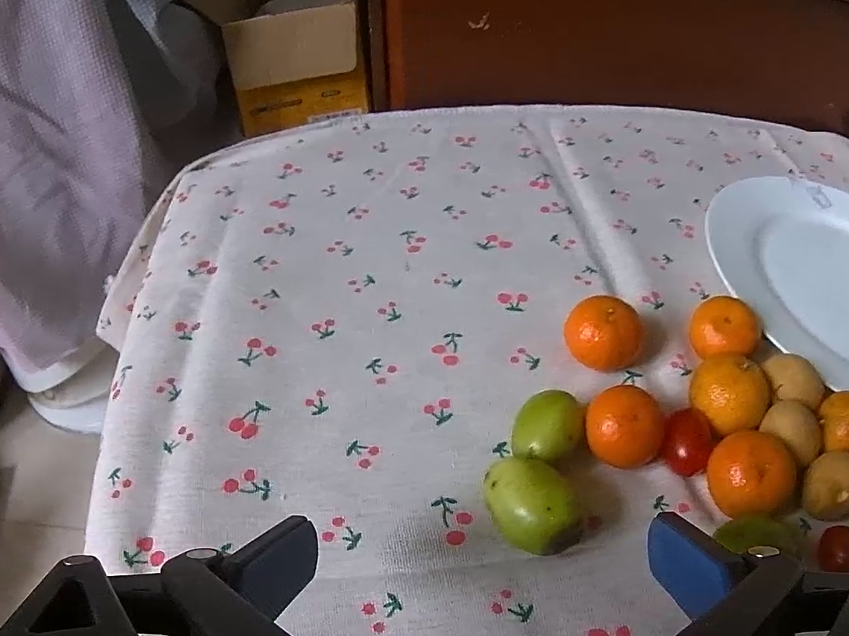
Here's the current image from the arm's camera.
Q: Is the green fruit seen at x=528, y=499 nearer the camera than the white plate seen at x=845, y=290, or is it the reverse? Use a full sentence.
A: Checking the green fruit seen at x=528, y=499 against the white plate seen at x=845, y=290, the one with less depth is the green fruit.
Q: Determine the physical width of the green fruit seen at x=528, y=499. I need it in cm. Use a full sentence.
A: Side to side, the width of the green fruit seen at x=528, y=499 is about 2.6 centimetres.
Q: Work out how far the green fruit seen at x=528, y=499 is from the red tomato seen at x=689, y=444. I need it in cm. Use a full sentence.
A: The distance of the green fruit seen at x=528, y=499 from the red tomato seen at x=689, y=444 is about 6.6 centimetres.
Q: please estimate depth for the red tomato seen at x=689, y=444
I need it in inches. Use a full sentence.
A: The camera is separated from the red tomato seen at x=689, y=444 by 7.6 inches.
